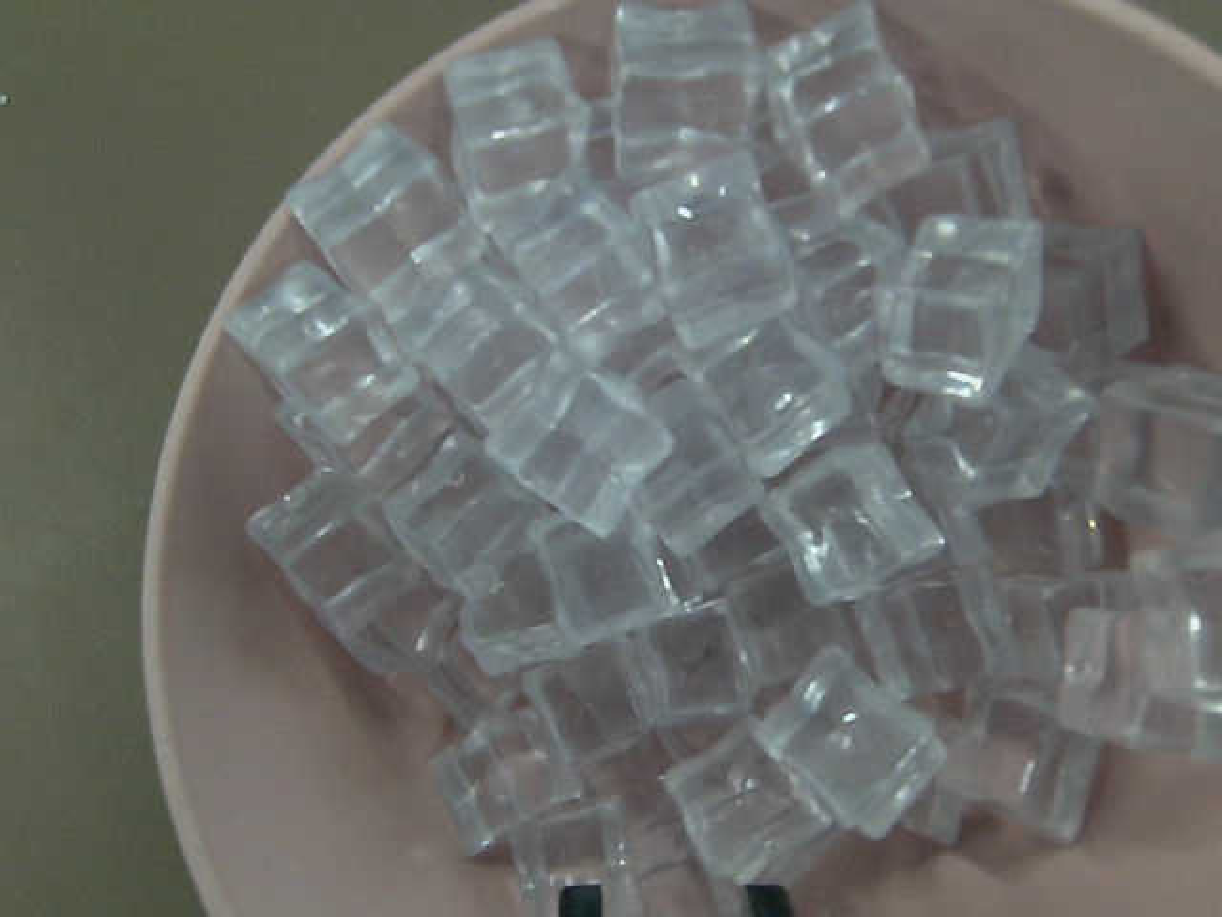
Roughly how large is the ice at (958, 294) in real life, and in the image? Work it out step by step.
Real span ≈ 3.1 cm
Opposite edges: (952, 396), (963, 217)
Span in pixels = sqrt((963 - 952)^2 + (396 - 217)^2) = 179 px
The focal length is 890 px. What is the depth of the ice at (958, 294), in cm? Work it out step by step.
Distance = focal length * real span / span in pixels = 890 * 3.1 / 179 = 15.4 cm
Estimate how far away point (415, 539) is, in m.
0.18
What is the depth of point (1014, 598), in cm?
17.6
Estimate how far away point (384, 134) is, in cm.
15.5
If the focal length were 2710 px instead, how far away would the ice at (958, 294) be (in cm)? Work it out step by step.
Distance = focal length * real span / span in pixels = 2710 * 3.1 / 179 = 46.9 cm
